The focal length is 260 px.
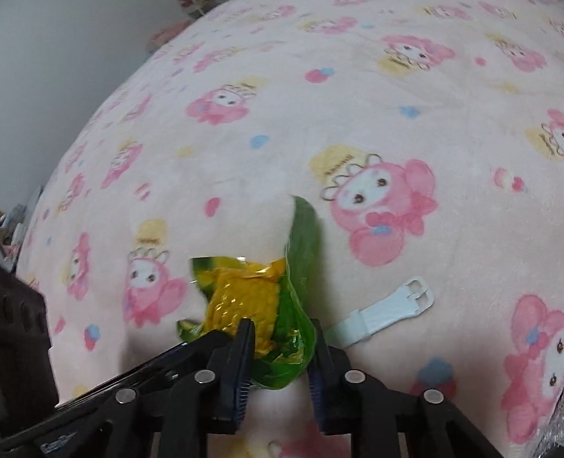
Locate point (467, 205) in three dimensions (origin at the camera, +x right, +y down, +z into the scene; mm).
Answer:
(119, -19, 140)

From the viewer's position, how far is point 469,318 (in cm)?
11.2

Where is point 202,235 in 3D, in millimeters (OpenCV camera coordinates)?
(-63, 5, 206)

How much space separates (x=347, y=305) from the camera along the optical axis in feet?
0.471

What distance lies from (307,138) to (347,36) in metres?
0.212

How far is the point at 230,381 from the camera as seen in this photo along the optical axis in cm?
7.3

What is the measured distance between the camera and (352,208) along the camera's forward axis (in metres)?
0.170

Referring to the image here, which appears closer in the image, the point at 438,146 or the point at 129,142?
the point at 438,146

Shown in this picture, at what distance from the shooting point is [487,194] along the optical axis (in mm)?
136

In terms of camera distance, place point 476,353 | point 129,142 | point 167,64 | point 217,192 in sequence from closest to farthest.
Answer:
point 476,353
point 217,192
point 129,142
point 167,64

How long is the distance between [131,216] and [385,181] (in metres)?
0.247

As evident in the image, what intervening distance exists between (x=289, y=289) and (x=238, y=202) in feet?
0.303

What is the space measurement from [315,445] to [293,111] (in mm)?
269

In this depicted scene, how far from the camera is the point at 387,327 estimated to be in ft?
0.426

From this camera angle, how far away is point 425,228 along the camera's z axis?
5.73 inches

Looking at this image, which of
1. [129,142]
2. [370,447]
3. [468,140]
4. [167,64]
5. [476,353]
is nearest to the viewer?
[370,447]

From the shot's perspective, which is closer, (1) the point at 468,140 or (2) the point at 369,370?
(2) the point at 369,370

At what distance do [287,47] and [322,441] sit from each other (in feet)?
1.414

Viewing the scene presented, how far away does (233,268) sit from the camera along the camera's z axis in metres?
0.166

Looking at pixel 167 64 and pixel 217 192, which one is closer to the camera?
pixel 217 192

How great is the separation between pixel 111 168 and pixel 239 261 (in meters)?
0.298

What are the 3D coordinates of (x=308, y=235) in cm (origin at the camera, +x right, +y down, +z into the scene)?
(1.6, 0.4, 16.1)

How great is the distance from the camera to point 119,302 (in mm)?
211
